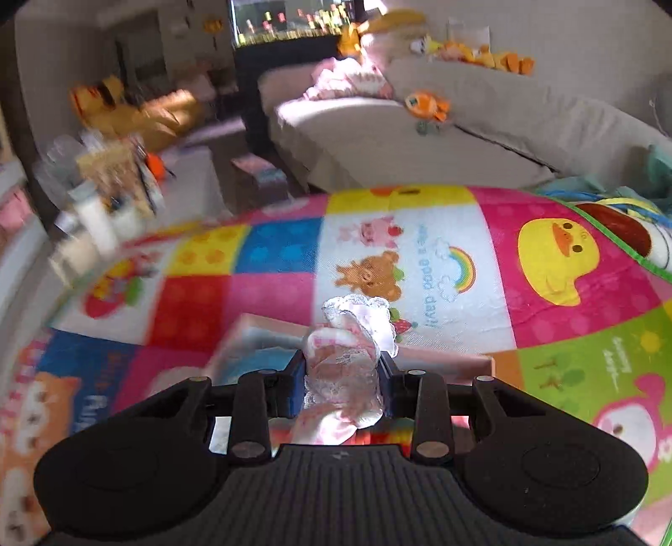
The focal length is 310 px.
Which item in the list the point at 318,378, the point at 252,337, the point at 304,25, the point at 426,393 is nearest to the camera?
the point at 426,393

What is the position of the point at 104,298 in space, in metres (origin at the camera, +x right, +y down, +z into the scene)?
(-0.322, 0.019, 0.338)

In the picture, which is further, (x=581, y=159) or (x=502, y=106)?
(x=502, y=106)

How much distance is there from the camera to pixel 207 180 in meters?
0.920

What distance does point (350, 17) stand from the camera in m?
1.618

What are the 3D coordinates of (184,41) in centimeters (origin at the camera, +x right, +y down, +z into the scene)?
(-242.5, -377.9, 330.2)

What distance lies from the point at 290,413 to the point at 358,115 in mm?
1315

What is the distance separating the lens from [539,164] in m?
0.768

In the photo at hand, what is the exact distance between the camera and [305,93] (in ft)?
5.236

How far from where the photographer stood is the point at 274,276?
0.327 m

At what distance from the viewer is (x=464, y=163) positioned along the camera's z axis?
2.661ft

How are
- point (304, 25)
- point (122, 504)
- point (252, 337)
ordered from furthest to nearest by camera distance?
point (304, 25) > point (252, 337) > point (122, 504)

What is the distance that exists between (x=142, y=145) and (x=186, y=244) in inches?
24.41

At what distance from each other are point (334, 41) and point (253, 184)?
1.282m

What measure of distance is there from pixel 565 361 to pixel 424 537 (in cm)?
28.3

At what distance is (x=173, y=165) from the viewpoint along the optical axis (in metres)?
1.060

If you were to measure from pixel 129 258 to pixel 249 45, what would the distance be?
1.877m

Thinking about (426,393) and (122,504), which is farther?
(426,393)

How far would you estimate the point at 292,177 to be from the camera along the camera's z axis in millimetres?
1249

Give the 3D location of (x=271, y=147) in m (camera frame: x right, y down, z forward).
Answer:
(-0.434, -0.854, 1.792)

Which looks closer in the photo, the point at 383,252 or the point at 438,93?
the point at 383,252

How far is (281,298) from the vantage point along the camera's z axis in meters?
0.313

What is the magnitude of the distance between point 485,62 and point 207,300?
131.8 cm
